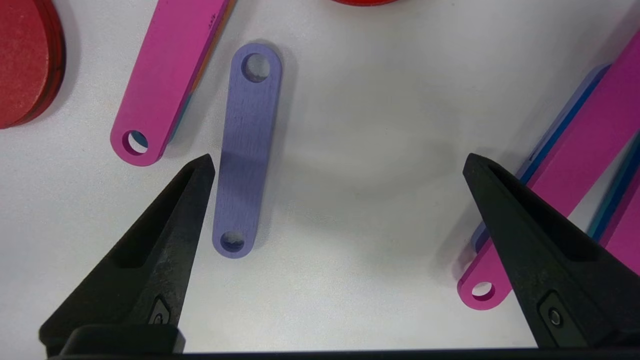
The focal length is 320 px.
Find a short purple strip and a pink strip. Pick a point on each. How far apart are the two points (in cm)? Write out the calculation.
Short purple strip: pixel (247, 150), depth ≈ 12.6 cm
Pink strip: pixel (167, 82), depth ≈ 11.6 cm
Offset in the image plane ≈ 3.6 cm
Depth offset = 12.6 - 11.6 = 1.0 cm
Total distance = √(offset in the image plane² + depth offset²) = √(3.6² + 1.0²) = 3.7 cm
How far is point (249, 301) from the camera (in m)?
0.15
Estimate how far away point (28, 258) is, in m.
0.15
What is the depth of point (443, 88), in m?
0.12
